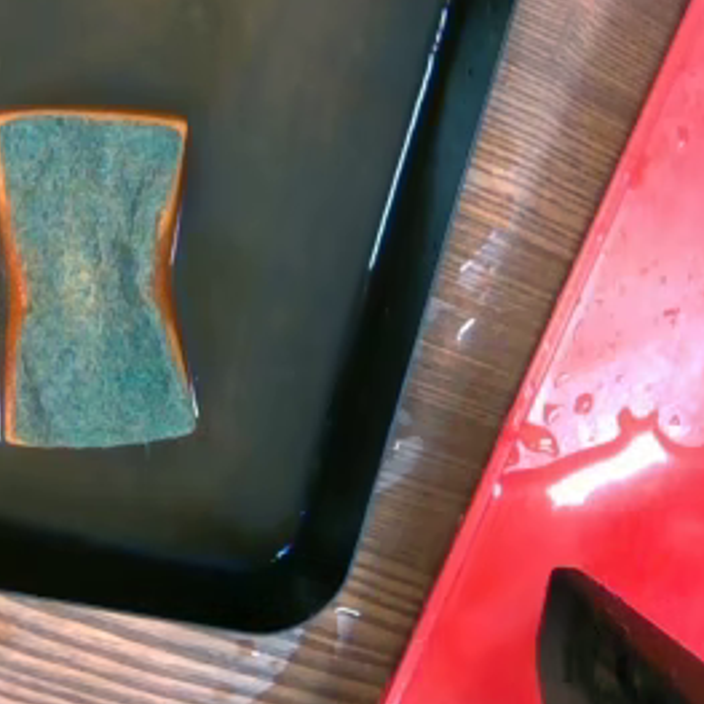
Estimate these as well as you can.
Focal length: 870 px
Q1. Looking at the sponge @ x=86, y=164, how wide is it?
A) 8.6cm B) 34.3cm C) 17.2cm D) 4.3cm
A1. D)

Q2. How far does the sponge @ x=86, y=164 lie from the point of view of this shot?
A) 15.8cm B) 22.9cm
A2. B)

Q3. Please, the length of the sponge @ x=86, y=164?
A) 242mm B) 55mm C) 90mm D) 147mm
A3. C)

